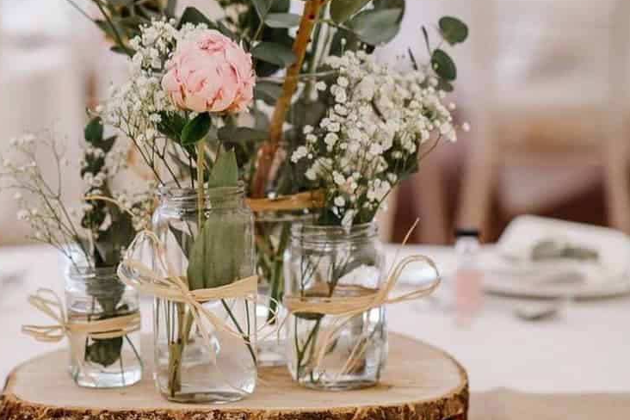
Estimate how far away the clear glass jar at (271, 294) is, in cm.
194.0
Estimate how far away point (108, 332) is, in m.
1.871
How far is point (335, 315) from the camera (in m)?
1.857
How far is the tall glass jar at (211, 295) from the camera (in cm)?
180.6
